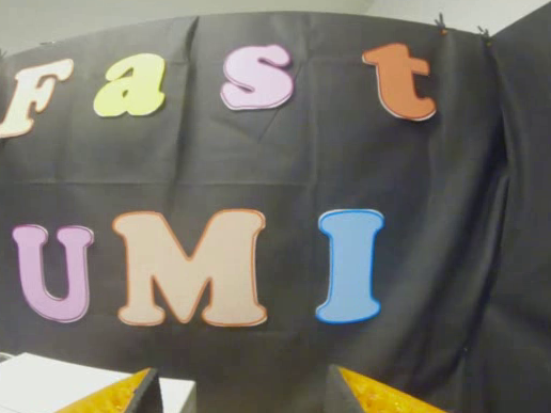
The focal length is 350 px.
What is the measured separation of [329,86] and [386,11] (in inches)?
62.41

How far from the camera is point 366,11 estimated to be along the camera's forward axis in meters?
2.121

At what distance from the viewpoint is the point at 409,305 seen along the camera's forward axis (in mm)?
765

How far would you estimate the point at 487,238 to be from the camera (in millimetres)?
787

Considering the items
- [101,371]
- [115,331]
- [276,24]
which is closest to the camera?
[101,371]

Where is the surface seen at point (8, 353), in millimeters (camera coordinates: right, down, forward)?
(-778, 484, 683)

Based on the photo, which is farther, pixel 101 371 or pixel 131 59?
pixel 131 59

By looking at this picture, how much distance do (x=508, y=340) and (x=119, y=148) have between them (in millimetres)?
1137

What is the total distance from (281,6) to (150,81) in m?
1.818

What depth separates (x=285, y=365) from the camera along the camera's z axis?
739 millimetres

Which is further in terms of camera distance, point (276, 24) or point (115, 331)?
point (276, 24)

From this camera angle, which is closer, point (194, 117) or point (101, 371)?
point (101, 371)

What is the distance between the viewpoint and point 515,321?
0.641 metres

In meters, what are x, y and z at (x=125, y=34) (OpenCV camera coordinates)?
(-0.457, -0.635, 0.886)

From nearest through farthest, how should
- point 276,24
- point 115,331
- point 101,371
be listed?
point 101,371, point 115,331, point 276,24

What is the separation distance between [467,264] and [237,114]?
2.432 ft

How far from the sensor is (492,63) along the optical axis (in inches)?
33.66

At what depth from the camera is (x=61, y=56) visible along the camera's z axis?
0.866 meters

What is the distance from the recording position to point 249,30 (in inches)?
35.39

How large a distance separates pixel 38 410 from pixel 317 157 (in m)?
0.835

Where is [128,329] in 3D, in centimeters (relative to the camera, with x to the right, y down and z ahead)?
(-35.5, 33.9, 72.9)

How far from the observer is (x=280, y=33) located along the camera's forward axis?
901 mm

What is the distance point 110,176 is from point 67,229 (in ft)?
0.643
